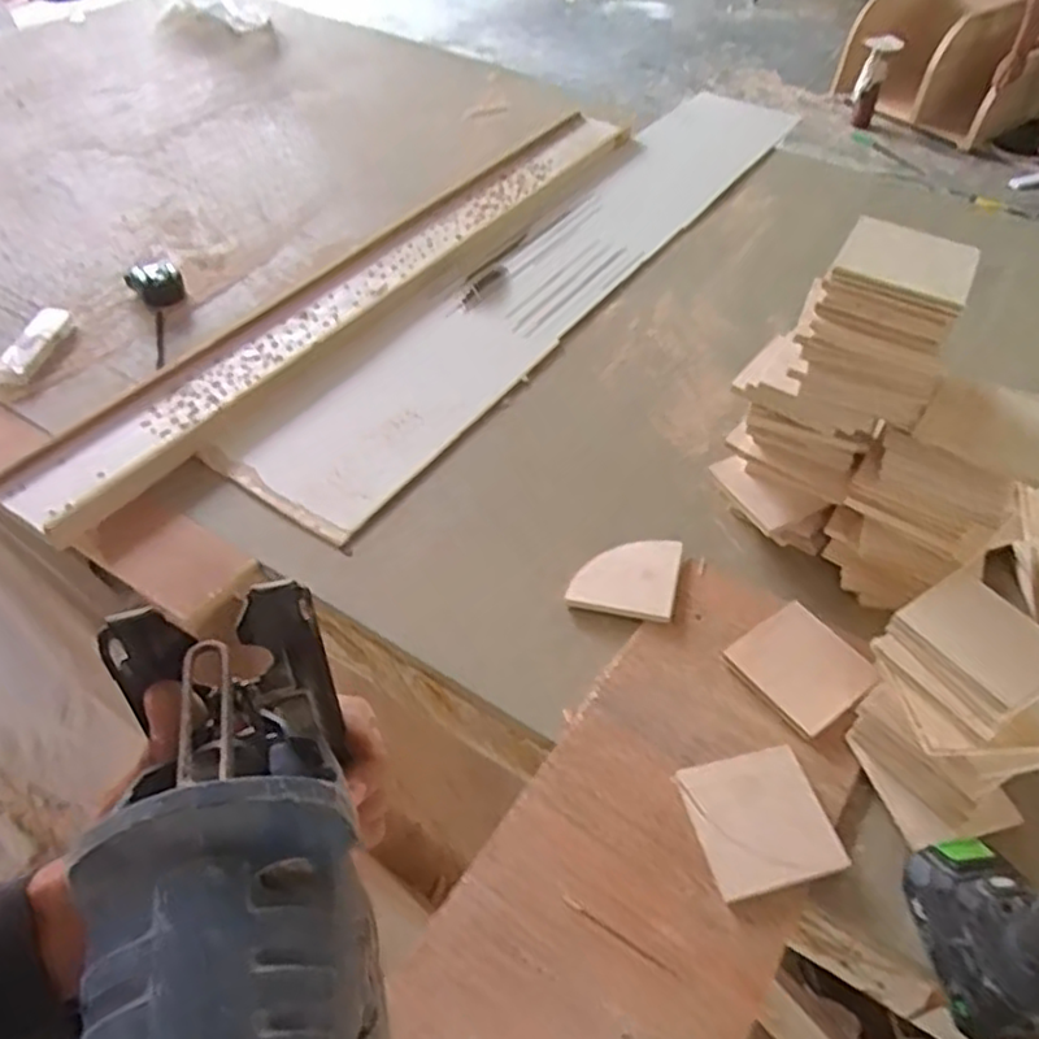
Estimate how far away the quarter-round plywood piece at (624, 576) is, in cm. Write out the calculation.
Edge pixels: (569, 583), (678, 582)
True size: about 10.7 cm
Size in the image = sqrt((678 - 569)^2 + (583 - 582)^2) = 109 px
Focal length: about 830 px
Distance from the camera = focal length * true size / size in the image = 830 * 10.7 / 109 = 81.5 cm
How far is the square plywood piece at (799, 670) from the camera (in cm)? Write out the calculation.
Edge pixels: (757, 624), (848, 711)
True size: about 10.9 cm
Size in the image = sqrt((848 - 757)^2 + (711 - 624)^2) = 126 px
Distance from the camera = focal length * true size / size in the image = 830 * 10.9 / 126 = 71.8 cm
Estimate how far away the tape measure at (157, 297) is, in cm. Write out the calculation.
Edge pixels: (129, 268), (164, 364)
True size: about 13.0 cm
Size in the image = sqrt((164 - 129)^2 + (364 - 268)^2) = 102 px
Distance from the camera = focal length * true size / size in the image = 830 * 13.0 / 102 = 105.8 cm
